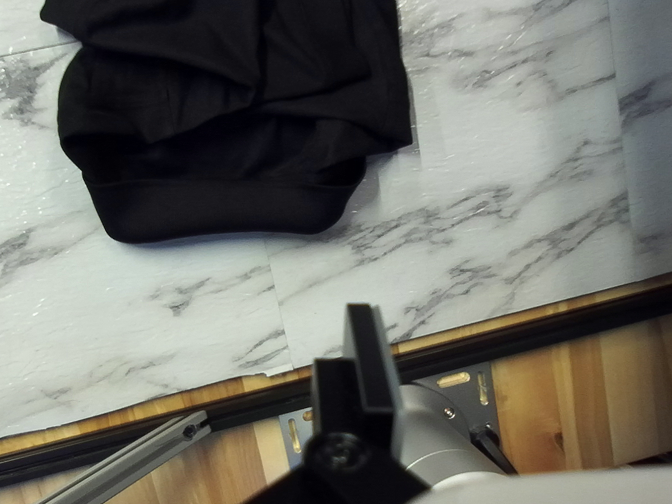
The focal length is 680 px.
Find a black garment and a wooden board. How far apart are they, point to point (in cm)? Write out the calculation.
Black garment: at (234, 85), depth ≈ 48.0 cm
Wooden board: at (612, 397), depth ≈ 61.1 cm
Gap in the image plane ≈ 40.5 cm
Depth gap = 61.1 - 48.0 = 13.1 cm
Distance = √(gap in the image plane² + depth gap²) = √(40.5² + 13.1²) = 42.6 cm
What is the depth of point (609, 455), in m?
0.622
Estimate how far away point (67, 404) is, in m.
0.532
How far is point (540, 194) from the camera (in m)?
0.559
